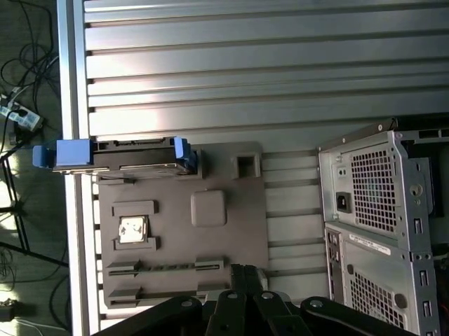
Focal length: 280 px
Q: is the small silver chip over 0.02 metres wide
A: Yes.
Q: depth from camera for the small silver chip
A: Approx. 0.357 metres.
